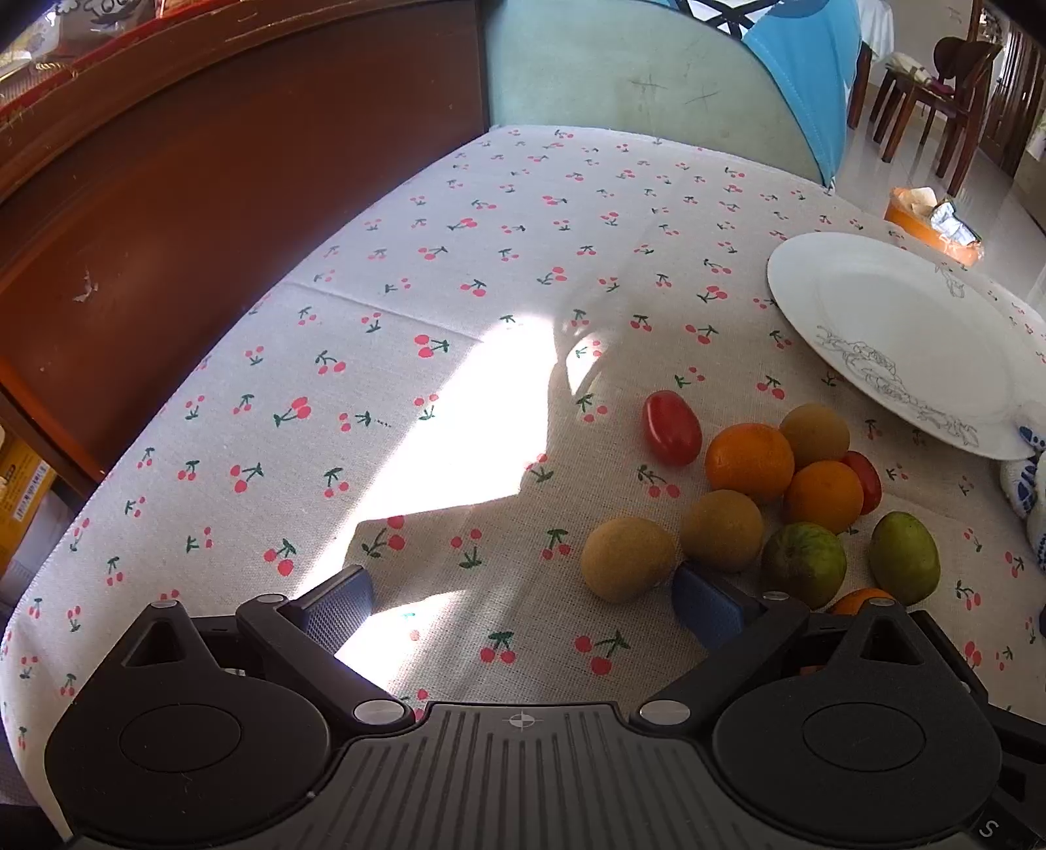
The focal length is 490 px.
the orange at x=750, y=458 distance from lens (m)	0.154
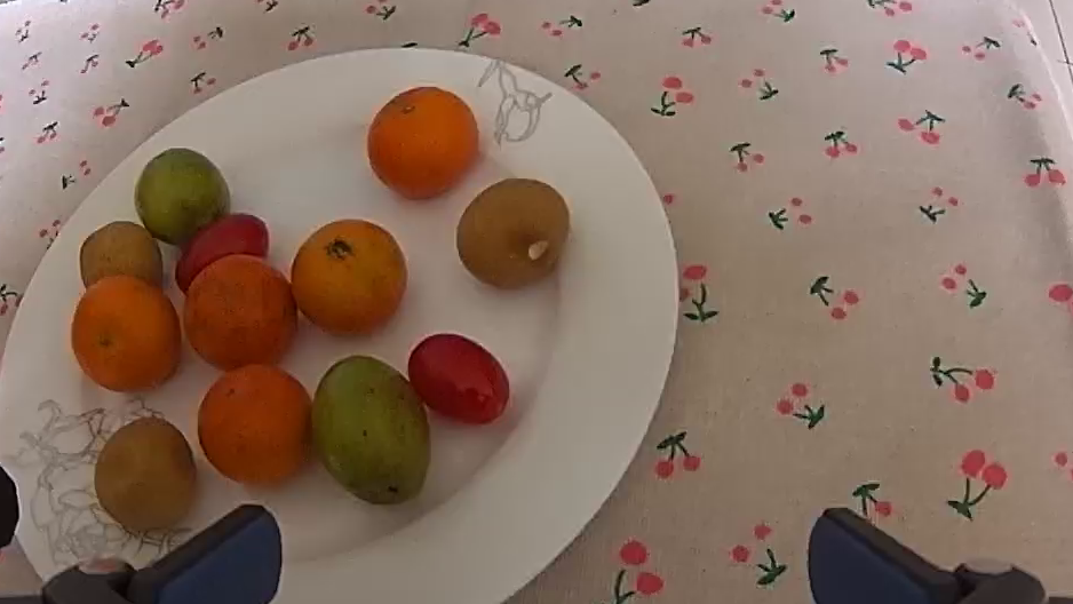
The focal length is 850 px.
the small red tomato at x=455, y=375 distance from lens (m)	0.201
